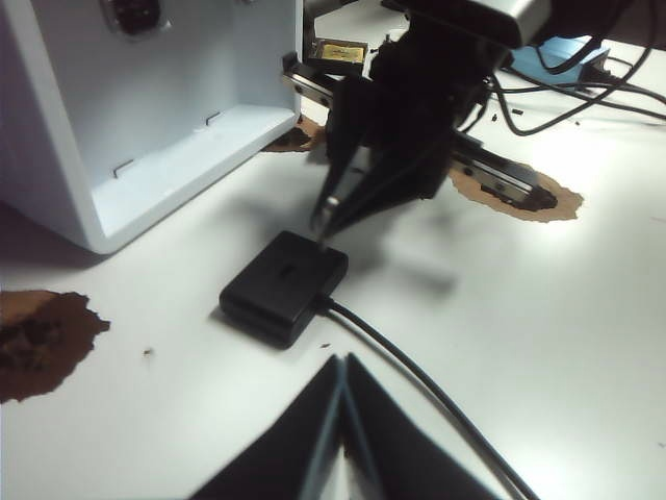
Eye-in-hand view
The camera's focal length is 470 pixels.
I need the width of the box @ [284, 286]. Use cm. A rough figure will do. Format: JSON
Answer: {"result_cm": 7}
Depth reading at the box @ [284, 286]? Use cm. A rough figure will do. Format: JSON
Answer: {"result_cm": 29}
